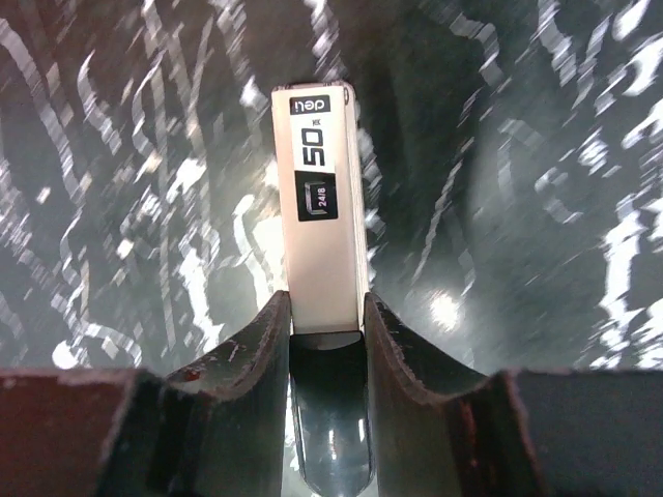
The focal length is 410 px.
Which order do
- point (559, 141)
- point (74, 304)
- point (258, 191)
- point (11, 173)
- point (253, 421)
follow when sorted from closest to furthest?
point (253, 421) < point (559, 141) < point (258, 191) < point (11, 173) < point (74, 304)

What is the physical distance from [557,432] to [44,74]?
23.2 cm

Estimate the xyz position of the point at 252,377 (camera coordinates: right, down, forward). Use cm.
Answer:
(-1.6, 2.3, 7.6)

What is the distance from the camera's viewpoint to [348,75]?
15.8 cm

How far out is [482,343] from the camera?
18.6cm

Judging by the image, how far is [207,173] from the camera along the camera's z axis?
183 millimetres

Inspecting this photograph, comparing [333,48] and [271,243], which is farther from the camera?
[271,243]

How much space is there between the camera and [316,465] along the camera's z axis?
5.45 inches

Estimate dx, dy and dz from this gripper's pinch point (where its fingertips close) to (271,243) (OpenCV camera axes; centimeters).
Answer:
(-2.8, -2.4, 3.9)

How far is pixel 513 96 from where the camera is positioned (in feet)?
0.493

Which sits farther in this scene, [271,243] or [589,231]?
[271,243]

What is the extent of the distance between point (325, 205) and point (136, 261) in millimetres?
123

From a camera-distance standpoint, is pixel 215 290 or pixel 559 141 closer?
pixel 559 141

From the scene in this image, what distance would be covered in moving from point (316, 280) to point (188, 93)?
0.334 feet

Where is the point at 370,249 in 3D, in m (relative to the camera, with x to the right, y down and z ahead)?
(0.015, -0.002, 0.180)

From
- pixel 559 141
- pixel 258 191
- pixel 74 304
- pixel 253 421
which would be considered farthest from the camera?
pixel 74 304

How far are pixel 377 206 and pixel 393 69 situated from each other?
54mm

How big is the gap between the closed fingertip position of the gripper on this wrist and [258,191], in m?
0.065

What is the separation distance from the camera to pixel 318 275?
5.42 inches

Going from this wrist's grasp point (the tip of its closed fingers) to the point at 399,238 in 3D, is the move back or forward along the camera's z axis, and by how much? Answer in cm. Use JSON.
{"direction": "forward", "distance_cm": 2.7}

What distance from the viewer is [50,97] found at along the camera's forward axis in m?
0.185

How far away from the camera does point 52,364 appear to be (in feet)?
0.798

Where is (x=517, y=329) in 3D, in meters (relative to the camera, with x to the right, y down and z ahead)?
(0.081, 0.034, 0.180)

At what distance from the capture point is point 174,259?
202 millimetres

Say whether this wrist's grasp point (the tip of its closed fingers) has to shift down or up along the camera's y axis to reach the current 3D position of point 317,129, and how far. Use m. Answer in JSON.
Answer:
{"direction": "up", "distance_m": 0.060}

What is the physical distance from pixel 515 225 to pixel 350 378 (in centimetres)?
9.2

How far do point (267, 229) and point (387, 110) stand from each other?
0.242ft
